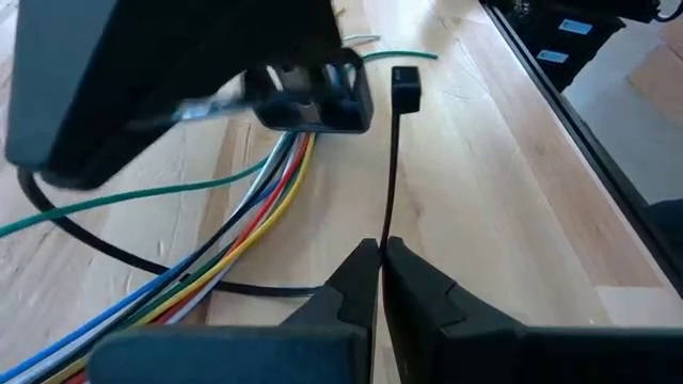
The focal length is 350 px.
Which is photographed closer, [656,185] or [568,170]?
[568,170]

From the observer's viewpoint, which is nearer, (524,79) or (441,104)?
(441,104)

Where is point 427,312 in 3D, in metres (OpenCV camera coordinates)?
(0.015, 0.021, 0.063)

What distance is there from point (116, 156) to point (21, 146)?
0.058 feet

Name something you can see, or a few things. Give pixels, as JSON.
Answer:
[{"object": "black ziptie", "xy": [392, 160]}]

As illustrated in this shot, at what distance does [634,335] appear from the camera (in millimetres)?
34

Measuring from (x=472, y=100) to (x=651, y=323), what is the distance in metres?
0.165

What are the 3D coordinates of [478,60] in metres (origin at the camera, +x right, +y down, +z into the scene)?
(0.113, -0.113, 0.289)

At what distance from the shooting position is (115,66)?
7.1 cm

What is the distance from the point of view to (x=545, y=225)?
0.621 feet

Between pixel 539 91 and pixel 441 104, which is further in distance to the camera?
pixel 539 91

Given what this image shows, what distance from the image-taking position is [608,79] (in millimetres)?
2275

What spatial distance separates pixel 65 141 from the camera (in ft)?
0.230

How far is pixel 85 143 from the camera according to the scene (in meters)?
0.071

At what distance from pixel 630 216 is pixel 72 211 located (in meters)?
0.293

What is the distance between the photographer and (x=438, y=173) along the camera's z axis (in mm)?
196

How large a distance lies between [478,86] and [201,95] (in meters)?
0.230

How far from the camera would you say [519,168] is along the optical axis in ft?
0.702
